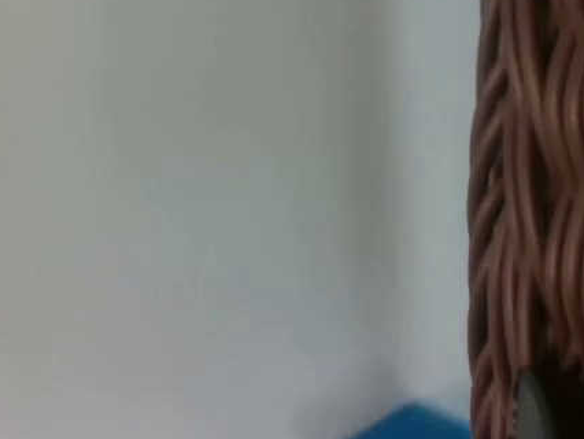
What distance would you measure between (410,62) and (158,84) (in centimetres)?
11.0

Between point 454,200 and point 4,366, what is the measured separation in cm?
19.2

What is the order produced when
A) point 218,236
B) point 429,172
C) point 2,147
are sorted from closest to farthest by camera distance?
point 2,147 → point 218,236 → point 429,172

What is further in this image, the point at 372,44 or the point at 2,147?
the point at 372,44

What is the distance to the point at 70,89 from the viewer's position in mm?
276

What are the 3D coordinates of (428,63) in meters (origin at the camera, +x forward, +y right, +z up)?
(0.349, 0.057, 0.065)

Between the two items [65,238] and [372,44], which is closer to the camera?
[65,238]

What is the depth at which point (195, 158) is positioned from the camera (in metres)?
0.300

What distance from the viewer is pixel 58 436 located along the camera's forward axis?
28.2 cm

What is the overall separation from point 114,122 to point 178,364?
89 mm

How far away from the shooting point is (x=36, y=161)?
0.273m

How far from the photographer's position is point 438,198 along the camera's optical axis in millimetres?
356

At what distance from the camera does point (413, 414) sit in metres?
0.349

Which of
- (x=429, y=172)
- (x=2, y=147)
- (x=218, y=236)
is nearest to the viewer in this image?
(x=2, y=147)

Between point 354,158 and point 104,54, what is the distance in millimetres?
107

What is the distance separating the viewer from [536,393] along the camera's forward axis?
0.421 ft

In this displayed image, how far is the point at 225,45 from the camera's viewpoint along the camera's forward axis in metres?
0.303

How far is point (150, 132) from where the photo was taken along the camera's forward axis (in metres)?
0.291

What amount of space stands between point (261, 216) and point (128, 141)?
0.192 feet

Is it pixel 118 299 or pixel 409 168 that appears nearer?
pixel 118 299

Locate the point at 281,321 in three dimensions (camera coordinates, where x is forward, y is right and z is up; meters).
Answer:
(0.323, -0.004, -0.039)

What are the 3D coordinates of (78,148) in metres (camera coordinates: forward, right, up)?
(0.279, -0.071, 0.024)
